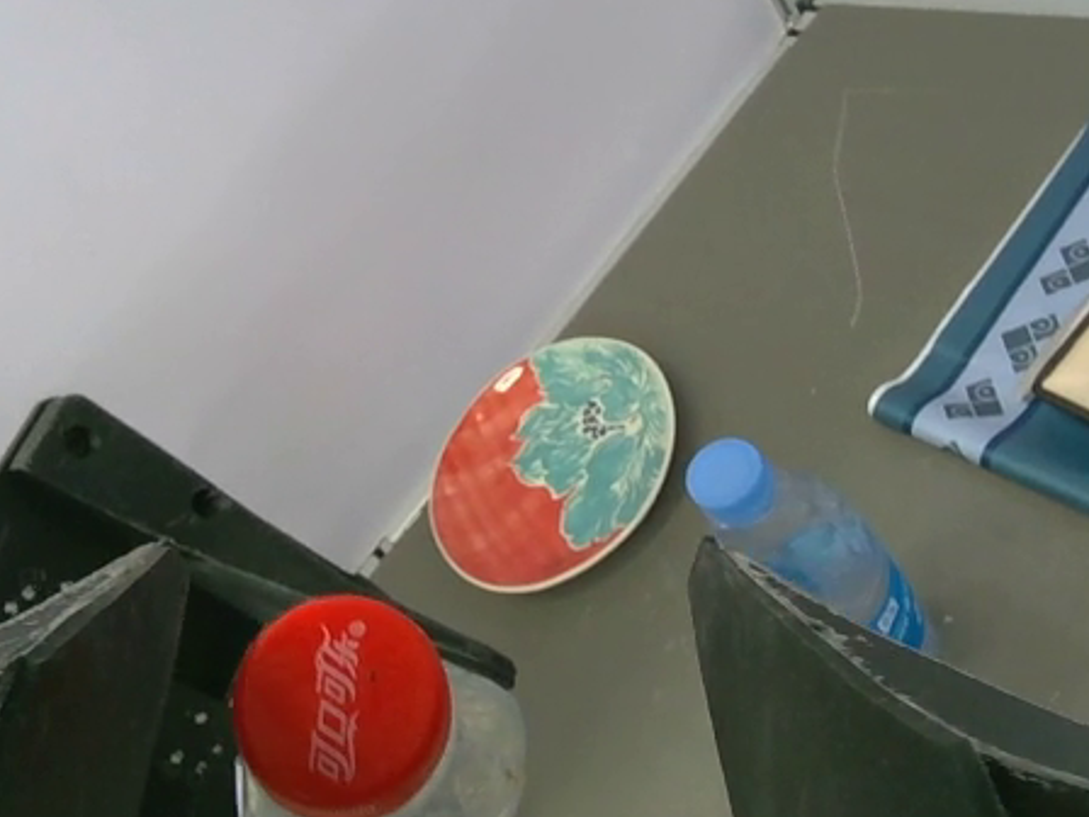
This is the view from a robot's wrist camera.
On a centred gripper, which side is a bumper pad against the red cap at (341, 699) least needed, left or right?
right
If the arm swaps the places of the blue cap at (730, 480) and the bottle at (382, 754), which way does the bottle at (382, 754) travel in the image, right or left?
right
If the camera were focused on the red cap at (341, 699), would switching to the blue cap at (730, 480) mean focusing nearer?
no
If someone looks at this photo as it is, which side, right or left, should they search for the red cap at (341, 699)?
left
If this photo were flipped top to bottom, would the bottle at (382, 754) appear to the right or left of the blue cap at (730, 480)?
left
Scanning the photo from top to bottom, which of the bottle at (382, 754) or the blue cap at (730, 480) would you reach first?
the blue cap
